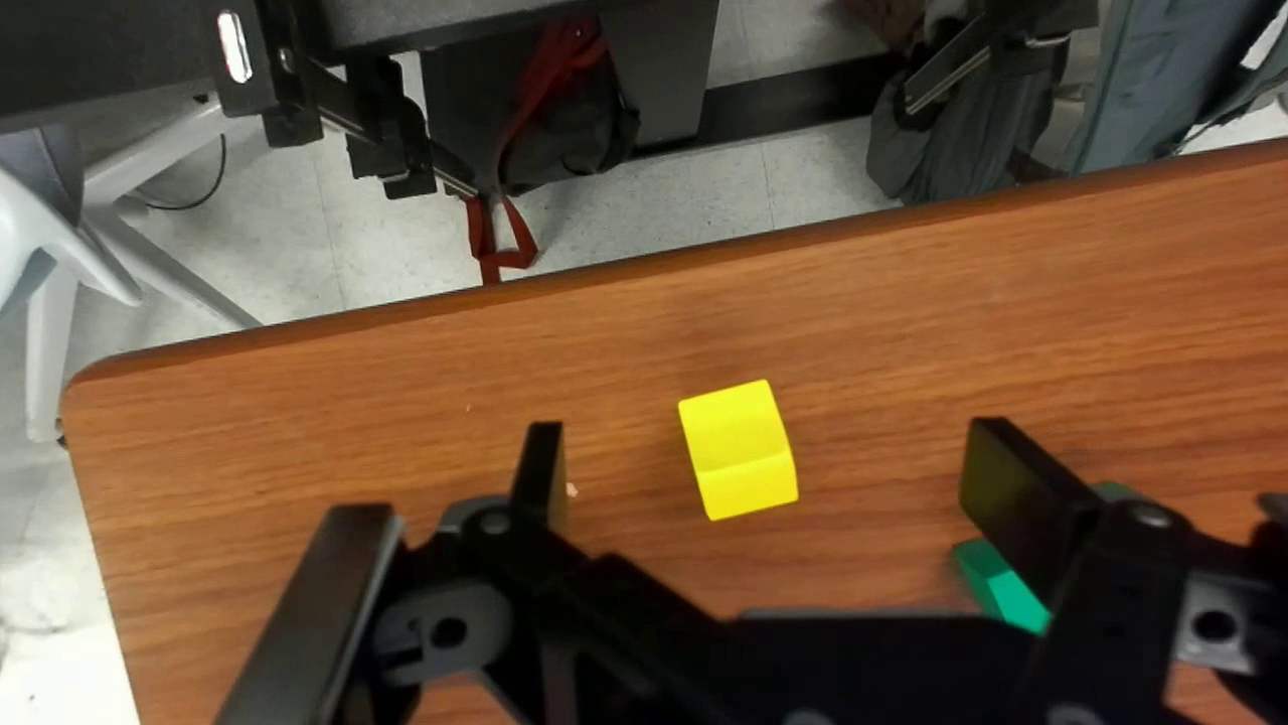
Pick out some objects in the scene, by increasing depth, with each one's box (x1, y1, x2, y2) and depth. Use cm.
yellow block: [678, 380, 798, 521], 21.4 cm
white chair: [0, 102, 260, 442], 67.6 cm
gray backpack: [867, 0, 1288, 203], 68.6 cm
red strap: [464, 20, 606, 285], 72.5 cm
black bag: [422, 18, 639, 284], 75.3 cm

